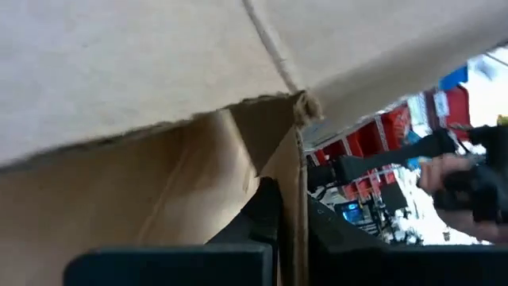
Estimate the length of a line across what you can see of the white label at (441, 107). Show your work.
Real size ≈ 23.9 cm
Edges: (439, 91), (443, 116)
Apparent size = √((443 - 439)² + (116 - 91)²) = 25 px
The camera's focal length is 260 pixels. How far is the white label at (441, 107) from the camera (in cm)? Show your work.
Depth = focal length × real size / apparent size = 260 × 23.9 / 25 = 248.6 cm
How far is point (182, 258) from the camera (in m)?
0.034
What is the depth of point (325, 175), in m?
0.822
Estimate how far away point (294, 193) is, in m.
0.085
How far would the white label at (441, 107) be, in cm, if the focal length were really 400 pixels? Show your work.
Depth = focal length × real size / apparent size = 400 × 23.9 / 25 = 382.4 cm
